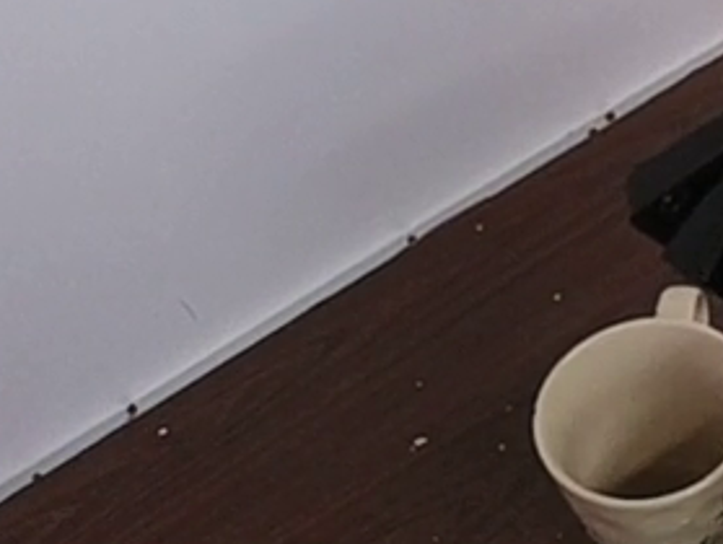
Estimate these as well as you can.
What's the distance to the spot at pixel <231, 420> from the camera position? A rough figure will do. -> ~63 centimeters
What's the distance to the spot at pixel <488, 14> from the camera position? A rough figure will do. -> ~65 centimeters
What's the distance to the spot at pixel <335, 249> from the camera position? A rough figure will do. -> ~70 centimeters
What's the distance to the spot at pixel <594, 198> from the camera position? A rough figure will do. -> ~64 centimeters
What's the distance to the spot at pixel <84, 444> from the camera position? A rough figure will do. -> ~68 centimeters
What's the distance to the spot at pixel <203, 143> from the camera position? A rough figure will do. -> ~63 centimeters
